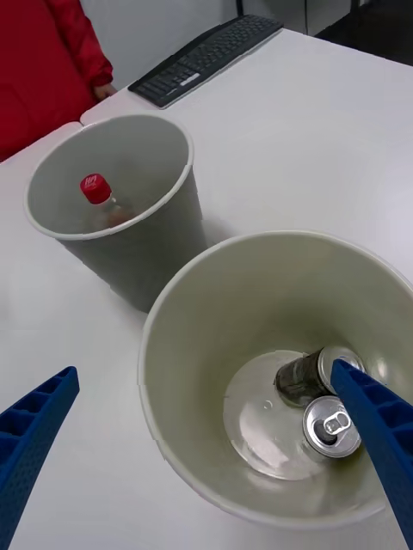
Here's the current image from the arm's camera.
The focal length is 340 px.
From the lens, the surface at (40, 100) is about 91.9 centimetres away.
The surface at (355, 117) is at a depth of 67.3 centimetres.
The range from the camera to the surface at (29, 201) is 38.6 centimetres.
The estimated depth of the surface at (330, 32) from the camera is 223.8 centimetres.
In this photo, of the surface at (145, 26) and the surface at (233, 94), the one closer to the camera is the surface at (233, 94).
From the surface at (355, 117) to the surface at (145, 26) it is 143.7 centimetres.
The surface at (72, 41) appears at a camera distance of 94.5 centimetres.
